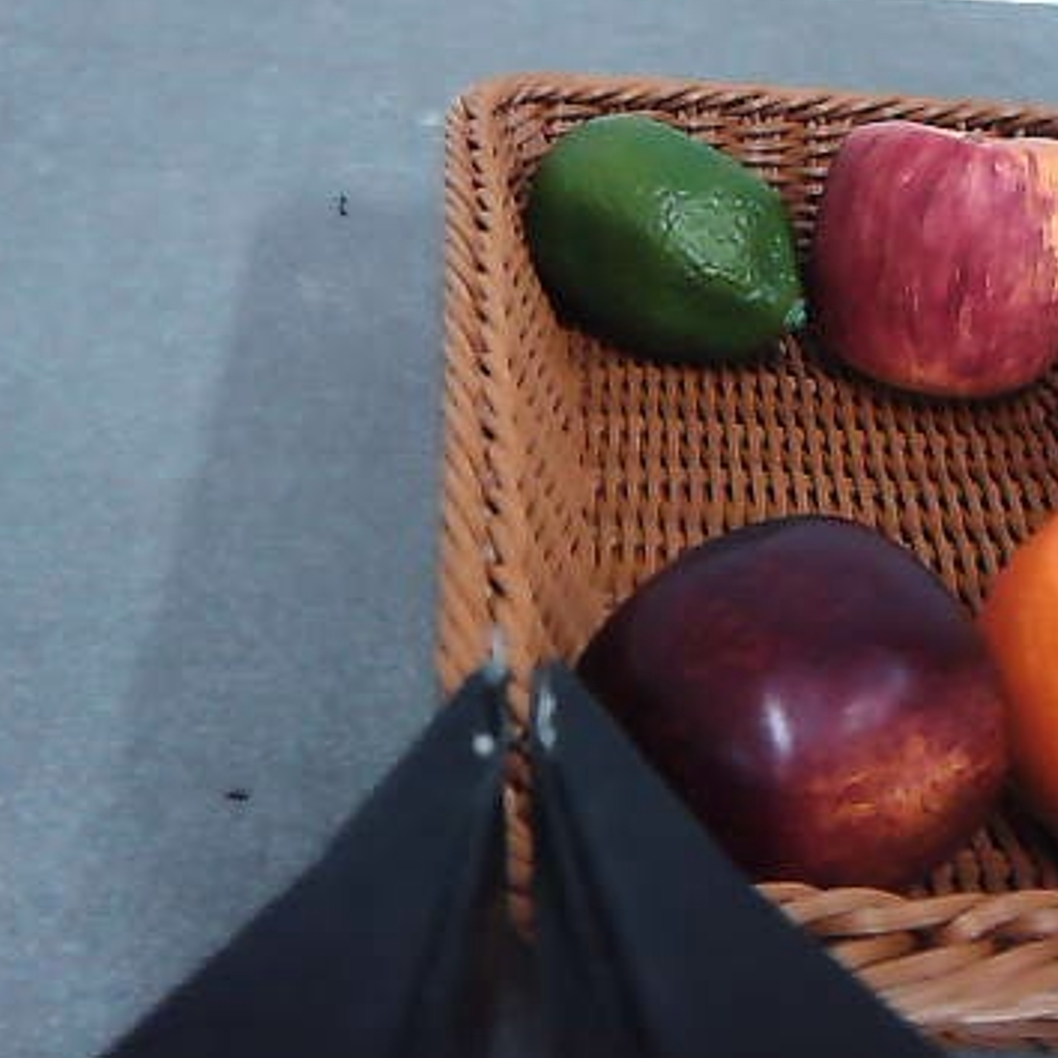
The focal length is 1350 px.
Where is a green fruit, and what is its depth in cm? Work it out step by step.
Pixel: (656, 234)
Endpoints: (532, 179), (805, 315)
Size in pixels = sqrt((805 - 532)^2 + (315 - 179)^2) = 305 px
Physical size ≈ 8.2 cm
Distance from the camera = focal length * physical size / size in pixels = 1350 * 8.2 / 305 = 36.3 cm
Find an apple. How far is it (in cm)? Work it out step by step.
Pixel: (954, 240)
Endpoints: (937, 392), (967, 137)
Size in pixels = sqrt((967 - 937)^2 + (392 - 137)^2) = 257 px
Physical size ≈ 6.4 cm
Distance from the camera = focal length * physical size / size in pixels = 1350 * 6.4 / 257 = 33.6 cm
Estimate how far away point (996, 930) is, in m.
0.169
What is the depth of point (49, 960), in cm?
22.6
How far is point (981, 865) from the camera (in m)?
0.241
